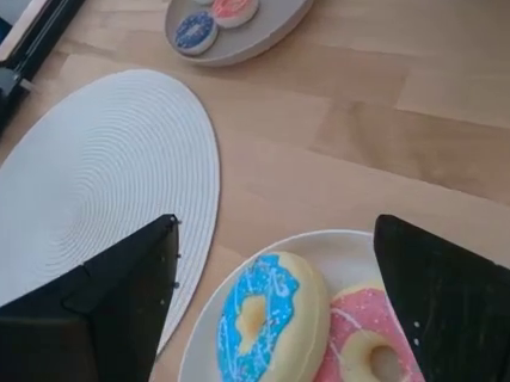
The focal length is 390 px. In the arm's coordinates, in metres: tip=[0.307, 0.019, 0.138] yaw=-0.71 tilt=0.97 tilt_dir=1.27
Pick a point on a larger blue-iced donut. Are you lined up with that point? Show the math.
Larger blue-iced donut: at (260, 303)
Where the gripper would land if it went straight down: (400, 305)
Error right in the image: about -0.067 m
Error up in the image: about 0.001 m
Image right, in the arm's axes = (cos(yaw), sin(yaw)) = (cos(-0.71), sin(-0.71)) = (0.758, -0.652)
Image up, in the arm's axes = (-sin(yaw), cos(yaw)) = (0.652, 0.758)
Move = error right * image right + error up * image up = -0.067 * (0.758, -0.652) + 0.001 * (0.652, 0.758) = (-0.050, 0.044) m
New position = tip + move = (0.307, 0.019) + (-0.050, 0.044) = (0.257, 0.063) m
Length of the move = sqrt((-0.050)^2 + 0.044^2) = 0.067 m
Lined up (within 0.02 m)? 0.067 >= 0.02, so no
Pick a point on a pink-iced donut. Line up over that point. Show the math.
Pink-iced donut: at (373, 346)
Where the gripper would land if it went straight down: (400, 305)
Error right in the image: about -0.014 m
Error up in the image: about -0.022 m
Image right, in the arm's axes = (cos(yaw), sin(yaw)) = (cos(-0.71), sin(-0.71)) = (0.758, -0.652)
Image up, in the arm's axes = (-sin(yaw), cos(yaw)) = (0.652, 0.758)
Move = error right * image right + error up * image up = -0.014 * (0.758, -0.652) + (-0.022) * (0.652, 0.758) = (-0.025, -0.008) m
New position = tip + move = (0.307, 0.019) + (-0.025, -0.008) = (0.282, 0.011) m
Length of the move = sqrt((-0.025)^2 + (-0.008)^2) = 0.026 m
Lined up to begin with (within 0.02 m)? 0.026 >= 0.02, so no
